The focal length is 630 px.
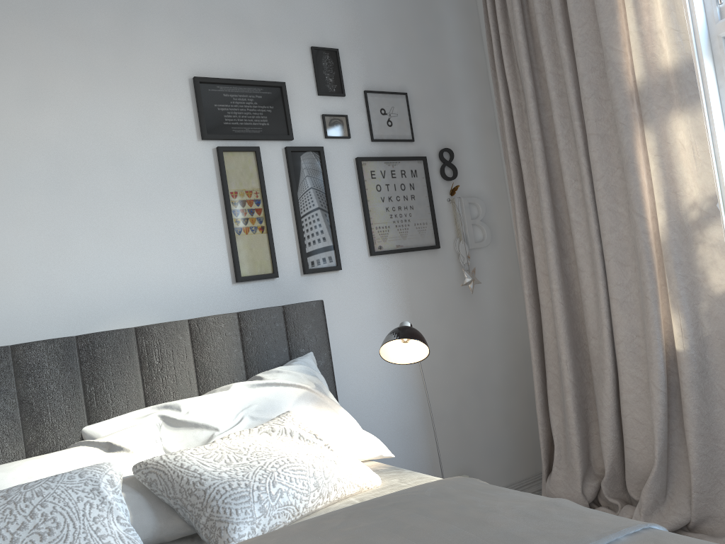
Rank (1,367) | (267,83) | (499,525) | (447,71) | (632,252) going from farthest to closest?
(447,71)
(267,83)
(632,252)
(1,367)
(499,525)

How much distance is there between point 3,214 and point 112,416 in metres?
0.71

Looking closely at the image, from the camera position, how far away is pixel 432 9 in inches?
115

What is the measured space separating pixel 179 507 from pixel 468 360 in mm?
1686

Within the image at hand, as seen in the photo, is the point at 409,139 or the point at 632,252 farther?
the point at 409,139

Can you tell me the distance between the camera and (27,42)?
2016mm

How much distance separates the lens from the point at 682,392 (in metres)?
2.13

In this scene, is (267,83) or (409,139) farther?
(409,139)

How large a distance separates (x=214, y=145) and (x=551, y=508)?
1.70 metres

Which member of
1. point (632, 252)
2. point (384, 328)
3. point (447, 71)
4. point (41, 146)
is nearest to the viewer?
point (41, 146)

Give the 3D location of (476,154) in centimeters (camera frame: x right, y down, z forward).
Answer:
(54, -61, 298)

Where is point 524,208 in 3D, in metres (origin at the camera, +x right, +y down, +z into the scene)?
(0.69, -0.32, 2.66)

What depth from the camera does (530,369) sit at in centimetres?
302

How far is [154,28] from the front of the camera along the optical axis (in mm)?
2237

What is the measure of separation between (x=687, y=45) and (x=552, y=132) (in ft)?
2.01

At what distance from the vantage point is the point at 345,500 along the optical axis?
158 cm

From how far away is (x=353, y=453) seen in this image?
1.90 metres

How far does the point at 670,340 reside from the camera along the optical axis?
7.23 feet

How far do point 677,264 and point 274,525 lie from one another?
5.10 feet

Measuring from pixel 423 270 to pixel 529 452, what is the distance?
3.36 feet

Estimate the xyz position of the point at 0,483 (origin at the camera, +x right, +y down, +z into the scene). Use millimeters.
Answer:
(-873, 482, 1513)

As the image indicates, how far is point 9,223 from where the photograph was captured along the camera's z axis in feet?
6.35

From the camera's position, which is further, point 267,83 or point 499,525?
point 267,83
